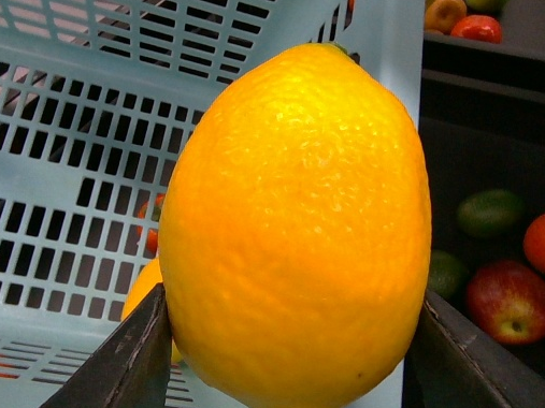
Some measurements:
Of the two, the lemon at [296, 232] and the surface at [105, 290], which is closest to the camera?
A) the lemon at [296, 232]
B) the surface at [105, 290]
A
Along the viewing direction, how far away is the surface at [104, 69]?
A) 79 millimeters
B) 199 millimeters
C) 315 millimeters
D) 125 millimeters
C
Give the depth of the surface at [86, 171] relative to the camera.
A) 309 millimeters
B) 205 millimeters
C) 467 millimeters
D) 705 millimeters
A
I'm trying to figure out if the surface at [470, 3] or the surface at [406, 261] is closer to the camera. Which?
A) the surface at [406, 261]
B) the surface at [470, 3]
A
